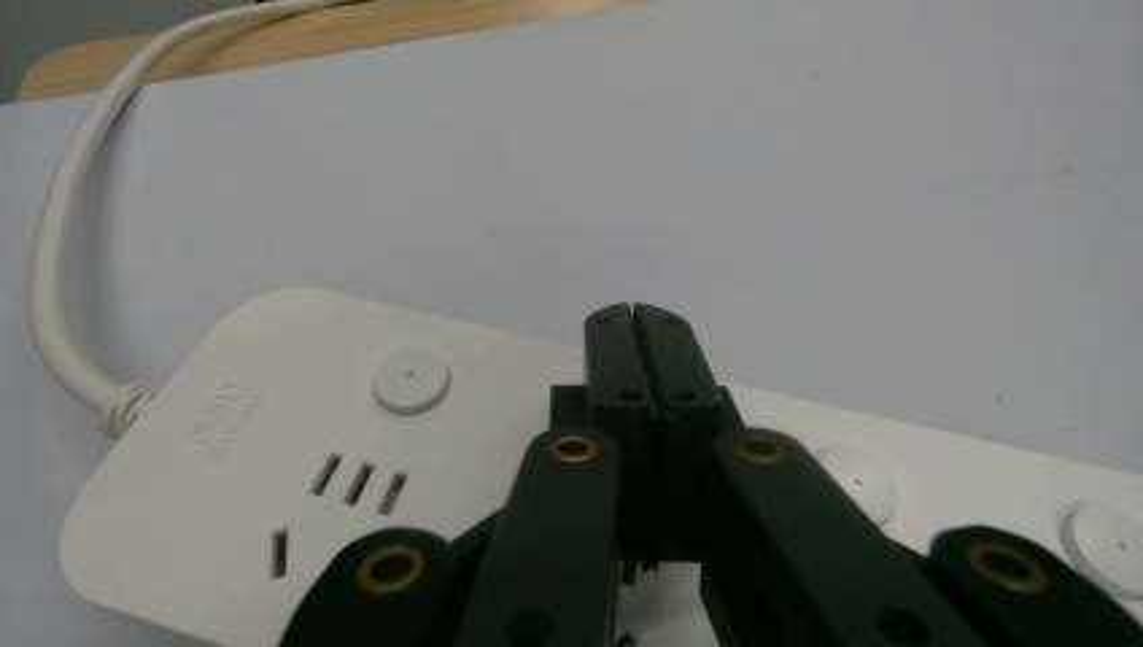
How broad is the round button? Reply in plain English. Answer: Just about 1.4 cm.
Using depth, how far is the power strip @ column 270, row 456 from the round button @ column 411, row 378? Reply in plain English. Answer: Around 2.8 cm, point to point.
